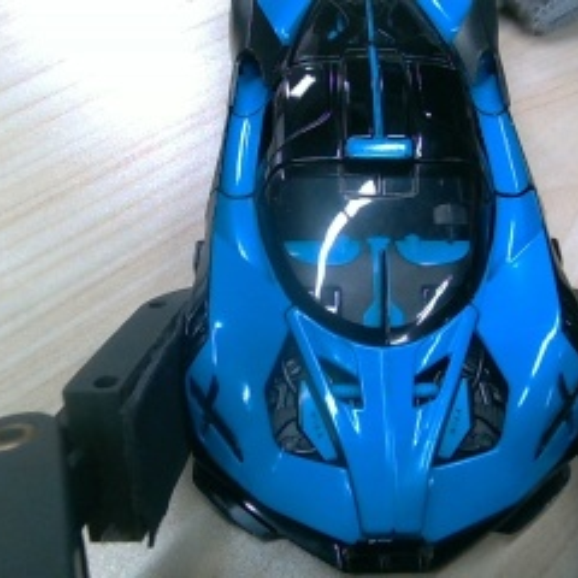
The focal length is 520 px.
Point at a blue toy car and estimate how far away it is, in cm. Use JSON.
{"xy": [386, 386], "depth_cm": 7.5}
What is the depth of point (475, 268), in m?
0.082
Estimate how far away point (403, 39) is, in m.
0.096
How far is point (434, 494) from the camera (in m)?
0.071
